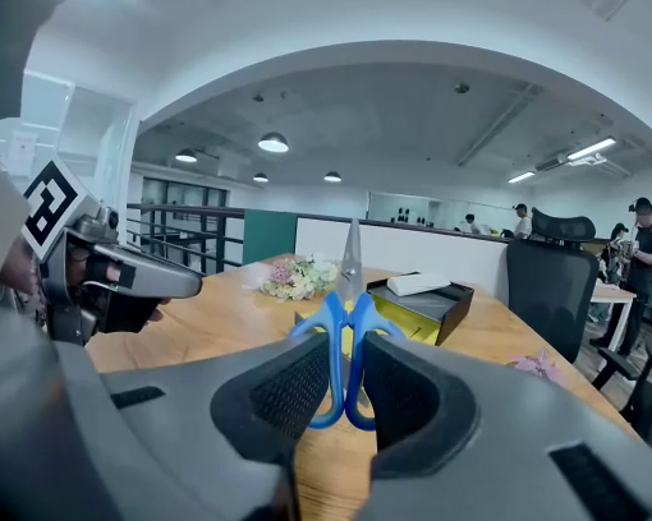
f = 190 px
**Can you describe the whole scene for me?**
A gripper holds a pair of blue-handled scissors over a wooden table, with flowers and an open black box with a yellow inside nearby. A second gripper device with a black-and-white marker is on the left. Behind the table is an office with black chairs, ceiling lights and a few people.

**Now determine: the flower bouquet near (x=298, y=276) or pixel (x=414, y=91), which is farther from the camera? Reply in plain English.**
That would be pixel (x=414, y=91).

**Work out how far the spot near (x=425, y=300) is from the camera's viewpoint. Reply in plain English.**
The spot near (x=425, y=300) sits about 0.41 m away.

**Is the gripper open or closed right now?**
The gripper is mostly closed, with its jaws pinched around an object.

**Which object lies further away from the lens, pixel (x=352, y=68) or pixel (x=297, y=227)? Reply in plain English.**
Probably pixel (x=352, y=68).

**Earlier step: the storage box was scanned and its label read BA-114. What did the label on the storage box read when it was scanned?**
BA-114

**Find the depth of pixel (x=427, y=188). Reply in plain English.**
That's 4.43 m.

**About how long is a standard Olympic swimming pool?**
50 metres

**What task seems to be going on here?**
Moving scissors at a table, perhaps to or from a box.

